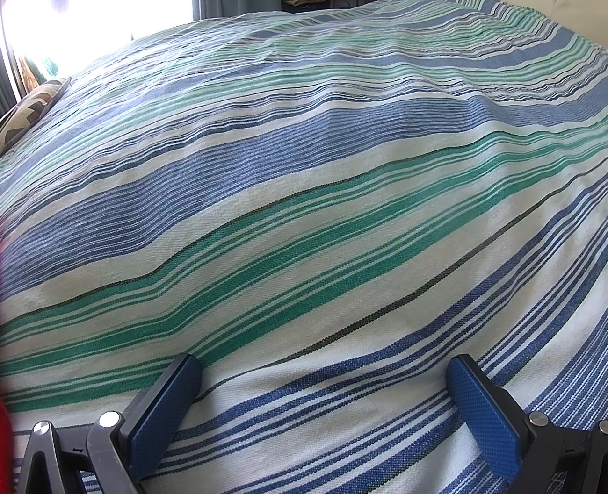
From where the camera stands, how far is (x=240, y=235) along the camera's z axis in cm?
10.1

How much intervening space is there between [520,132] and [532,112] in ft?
0.358

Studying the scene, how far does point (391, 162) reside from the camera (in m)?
0.129

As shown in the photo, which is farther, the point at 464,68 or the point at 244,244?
the point at 464,68

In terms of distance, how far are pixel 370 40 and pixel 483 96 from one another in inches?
12.73

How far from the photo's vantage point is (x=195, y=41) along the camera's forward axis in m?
0.523

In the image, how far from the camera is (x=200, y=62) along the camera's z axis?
331 mm

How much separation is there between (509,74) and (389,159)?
46.6cm

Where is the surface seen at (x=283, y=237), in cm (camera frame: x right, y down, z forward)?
(-0.7, -0.3, 10.0)

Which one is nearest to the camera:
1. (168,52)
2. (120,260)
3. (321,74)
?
(120,260)

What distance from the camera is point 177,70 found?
31.6 cm

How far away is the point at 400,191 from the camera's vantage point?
0.375 ft

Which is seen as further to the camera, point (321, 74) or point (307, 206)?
point (321, 74)

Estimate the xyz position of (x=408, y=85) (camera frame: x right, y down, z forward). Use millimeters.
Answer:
(91, -148, 218)

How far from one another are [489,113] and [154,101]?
0.301 metres

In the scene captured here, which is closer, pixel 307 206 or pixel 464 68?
pixel 307 206

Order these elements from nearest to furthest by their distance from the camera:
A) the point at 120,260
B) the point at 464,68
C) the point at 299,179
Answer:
1. the point at 120,260
2. the point at 299,179
3. the point at 464,68

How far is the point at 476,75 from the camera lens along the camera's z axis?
12.08 inches

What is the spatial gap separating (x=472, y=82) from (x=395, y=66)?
3.85 inches

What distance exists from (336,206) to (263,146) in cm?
5.9

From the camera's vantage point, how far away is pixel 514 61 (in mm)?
382

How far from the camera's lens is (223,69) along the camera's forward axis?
0.280 metres

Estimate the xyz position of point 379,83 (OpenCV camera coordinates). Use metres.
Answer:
(0.063, -0.146, 0.218)
